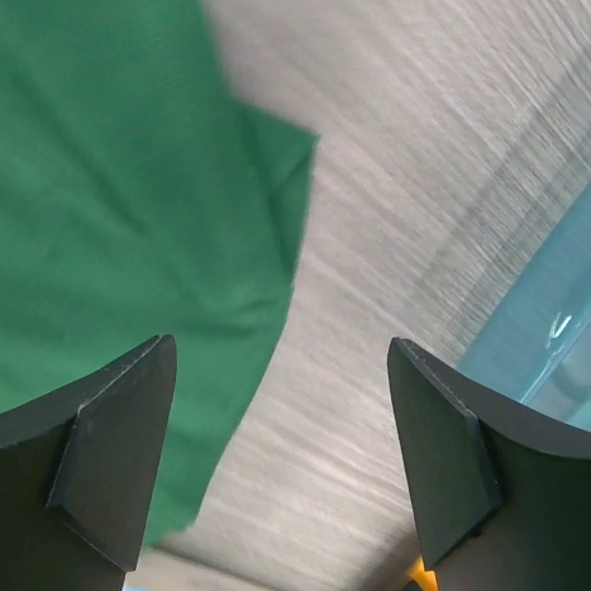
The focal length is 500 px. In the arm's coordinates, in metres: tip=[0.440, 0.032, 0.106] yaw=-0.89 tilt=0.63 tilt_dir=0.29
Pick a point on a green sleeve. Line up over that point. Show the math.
Green sleeve: at (61, 174)
Spot straight below the gripper: (235, 275)
Offset right in the image ≈ -0.067 m
Offset up in the image ≈ 0.046 m
Image right, in the arm's axes = (cos(yaw), sin(yaw)) = (cos(-0.89), sin(-0.89)) = (0.629, -0.777)
Image up, in the arm's axes = (-sin(yaw), cos(yaw)) = (0.777, 0.629)
Move = offset right × image right + offset up × image up = -0.067 × (0.629, -0.777) + 0.046 × (0.777, 0.629) = (-0.006, 0.081) m
Target = tip + move = (0.440, 0.032) + (-0.006, 0.081) = (0.434, 0.113) m
Length of the move = √((-0.006)² + 0.081²) = 0.081 m
Lined up before the move (within 0.02 m)? 0.081 ≥ 0.02, so no
